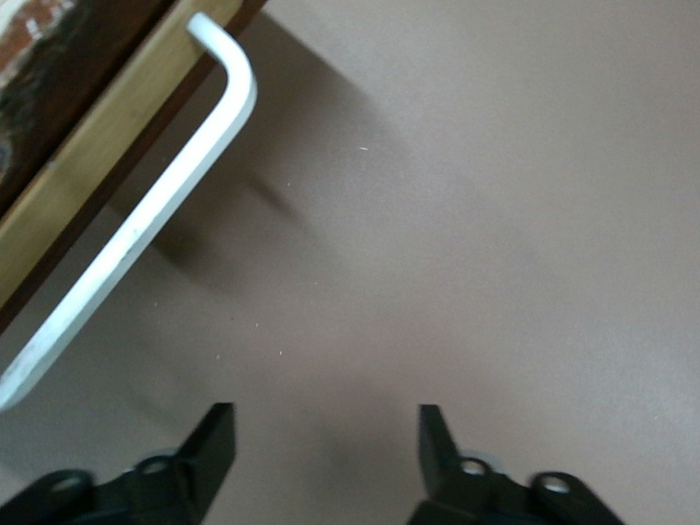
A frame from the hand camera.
If you stretched a string from point 482,441 straight to point 466,251, how long would it be? Answer: Straight line: 5.4 inches.
If you stretched a string from point 291,287 straight to point 614,83, how long would it be? Answer: Straight line: 10.4 inches.
If you stretched a string from point 628,31 straight to point 644,71, how long would it be? Answer: Straight line: 1.2 inches.
Camera-to-point 466,251 range? Answer: The camera is 11.6 inches from point 466,251.
From where this photo was taken, how far away is point 291,287? Answer: Maybe 11.7 inches.
Which of point 644,71 or point 206,39 is the shorter distance from the camera? Answer: Point 206,39 is in front.
Does the gap between the lens and point 614,83 exceed 5 inches? True or false? Answer: true
